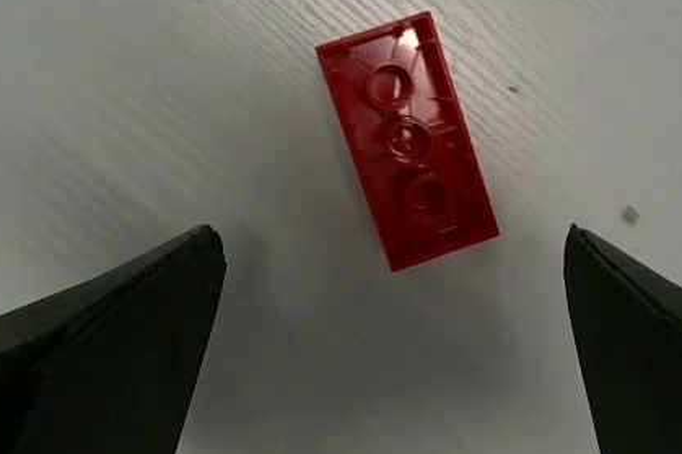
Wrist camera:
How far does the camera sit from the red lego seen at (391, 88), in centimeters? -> 16.8 centimeters
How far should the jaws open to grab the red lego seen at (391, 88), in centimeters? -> 3.0 centimeters
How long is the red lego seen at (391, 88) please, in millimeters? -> 63 millimeters
